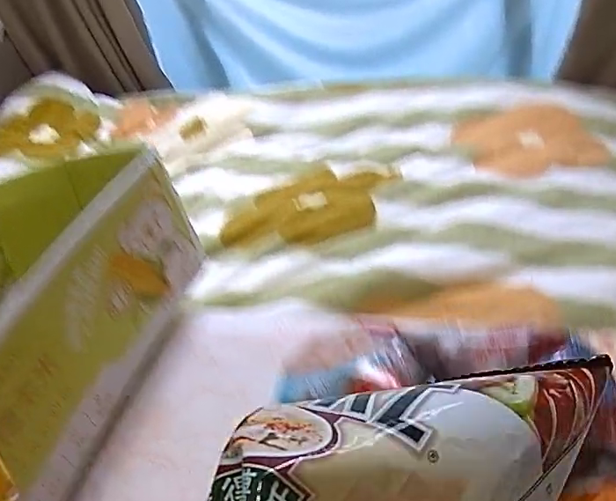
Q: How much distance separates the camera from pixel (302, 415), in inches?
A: 4.1 inches
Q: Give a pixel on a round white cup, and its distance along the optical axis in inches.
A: not found
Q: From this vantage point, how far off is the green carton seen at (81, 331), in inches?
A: 12.6 inches
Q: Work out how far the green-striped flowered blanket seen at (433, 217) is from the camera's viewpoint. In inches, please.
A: 30.3 inches
